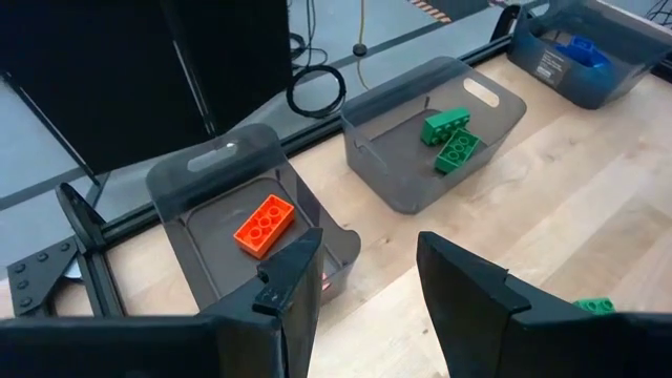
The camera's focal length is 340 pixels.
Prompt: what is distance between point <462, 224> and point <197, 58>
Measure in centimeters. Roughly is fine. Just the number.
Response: 126

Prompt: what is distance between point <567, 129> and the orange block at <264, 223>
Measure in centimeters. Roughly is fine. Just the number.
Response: 46

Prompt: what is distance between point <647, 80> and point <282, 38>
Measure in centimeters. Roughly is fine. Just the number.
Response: 138

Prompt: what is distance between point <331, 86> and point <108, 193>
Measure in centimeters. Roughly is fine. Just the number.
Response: 116

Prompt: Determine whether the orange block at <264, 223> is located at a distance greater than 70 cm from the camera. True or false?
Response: false

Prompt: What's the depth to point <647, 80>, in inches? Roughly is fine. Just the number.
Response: 23

